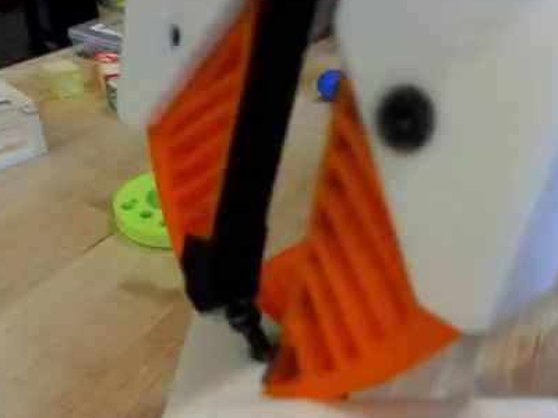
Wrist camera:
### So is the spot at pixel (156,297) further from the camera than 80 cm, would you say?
no

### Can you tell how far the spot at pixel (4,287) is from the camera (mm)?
around 373 mm

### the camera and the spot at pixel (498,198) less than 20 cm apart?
yes

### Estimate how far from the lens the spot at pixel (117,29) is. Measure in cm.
around 68.7 cm

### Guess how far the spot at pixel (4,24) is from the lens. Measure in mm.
around 2946 mm

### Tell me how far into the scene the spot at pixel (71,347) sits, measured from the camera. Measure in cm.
around 33.5 cm

